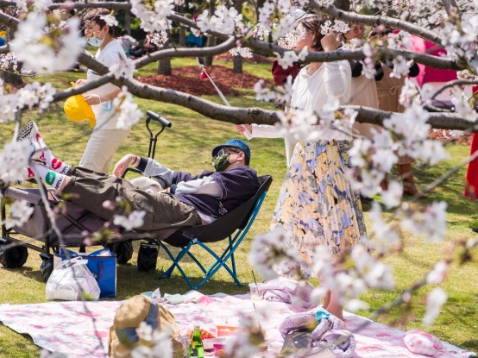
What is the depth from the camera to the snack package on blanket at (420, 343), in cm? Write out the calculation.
Edges: (402, 338), (442, 348)
Actual size across the line of sight ≈ 26.4 cm
Size in pixels = sqrt((442 - 402)^2 + (348 - 338)^2) = 41 px
Focal length ≈ 1620 px
Depth = focal length * actual size / size in pixels = 1620 * 26.4 / 41 = 1043.1 cm
